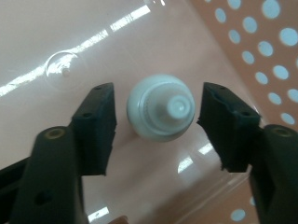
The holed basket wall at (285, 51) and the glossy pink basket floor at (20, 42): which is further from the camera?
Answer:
glossy pink basket floor
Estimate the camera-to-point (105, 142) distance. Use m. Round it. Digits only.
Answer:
0.09
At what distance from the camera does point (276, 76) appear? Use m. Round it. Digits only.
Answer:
0.11
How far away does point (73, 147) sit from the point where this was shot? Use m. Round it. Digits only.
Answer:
0.07
